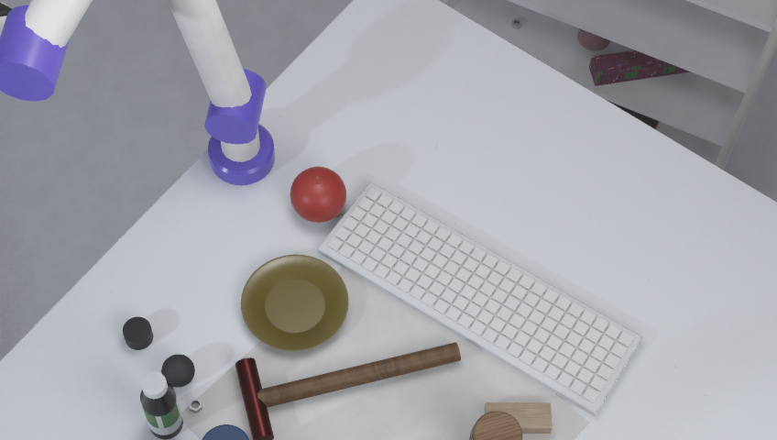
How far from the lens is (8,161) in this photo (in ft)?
10.084

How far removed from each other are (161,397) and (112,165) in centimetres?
146.6

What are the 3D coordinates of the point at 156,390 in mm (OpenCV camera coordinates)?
(-278, 203, 1673)

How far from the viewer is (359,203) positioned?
1.944 metres

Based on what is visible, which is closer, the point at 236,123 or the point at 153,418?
the point at 153,418

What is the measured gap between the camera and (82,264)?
9.682 ft

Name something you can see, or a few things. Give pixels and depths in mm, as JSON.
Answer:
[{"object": "plate", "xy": [294, 302], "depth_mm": 1875}, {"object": "bottle", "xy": [160, 406], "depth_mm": 1695}]

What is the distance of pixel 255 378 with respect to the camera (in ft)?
5.898

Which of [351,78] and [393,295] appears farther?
[351,78]

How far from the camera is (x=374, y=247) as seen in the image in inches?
75.14

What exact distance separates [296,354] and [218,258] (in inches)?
7.07

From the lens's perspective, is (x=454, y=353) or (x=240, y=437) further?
(x=454, y=353)

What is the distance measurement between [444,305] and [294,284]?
8.08 inches

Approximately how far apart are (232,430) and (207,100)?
1630mm

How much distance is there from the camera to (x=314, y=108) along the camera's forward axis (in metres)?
2.038

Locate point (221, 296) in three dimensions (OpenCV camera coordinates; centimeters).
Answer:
(-22.5, 10.3, 188.2)

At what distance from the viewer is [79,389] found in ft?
5.943

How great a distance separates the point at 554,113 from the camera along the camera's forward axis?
2043 millimetres
